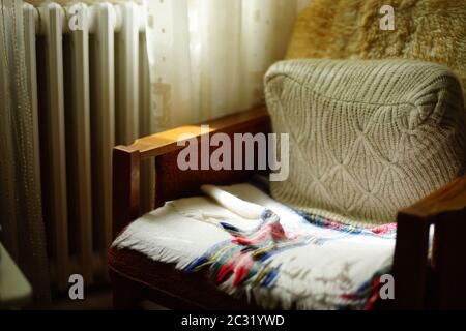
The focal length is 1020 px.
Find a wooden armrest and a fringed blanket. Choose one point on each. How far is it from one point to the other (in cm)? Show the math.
Wooden armrest: pixel (169, 164), depth ≈ 221.5 cm
Fringed blanket: pixel (267, 248), depth ≈ 199.4 cm
Offset in the image plane ≈ 26.3 cm
Depth offset = 221.5 − 199.4 = 22.1 cm
Total distance = √(offset in the image plane² + depth offset²) = √(26.3² + 22.1²) = 34.4 cm
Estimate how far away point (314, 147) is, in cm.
227.6
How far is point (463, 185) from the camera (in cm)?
195.7
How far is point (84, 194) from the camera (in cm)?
241.2
